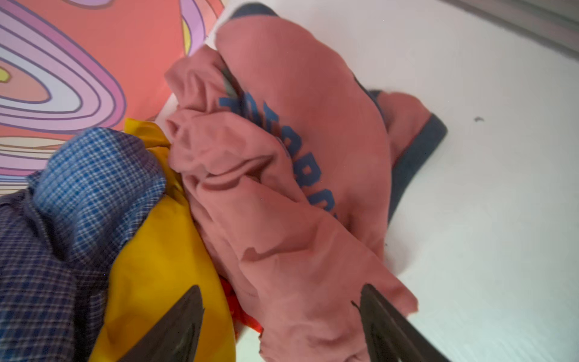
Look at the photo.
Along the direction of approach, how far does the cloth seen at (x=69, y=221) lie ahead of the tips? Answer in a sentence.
The approach-axis offset between the TCP and the cloth seen at (x=69, y=221) is 9.0 centimeters.

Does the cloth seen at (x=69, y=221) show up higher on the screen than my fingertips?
Yes.

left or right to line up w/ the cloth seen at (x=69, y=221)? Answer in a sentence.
With respect to the fingers, the cloth seen at (x=69, y=221) is located on the left.

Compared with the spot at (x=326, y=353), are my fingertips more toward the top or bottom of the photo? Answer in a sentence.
The fingertips are nearer the top of the photo than the spot at (x=326, y=353).

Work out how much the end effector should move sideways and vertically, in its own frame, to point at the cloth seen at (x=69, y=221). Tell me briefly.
Move 19.0 centimeters left and 2.8 centimeters down.

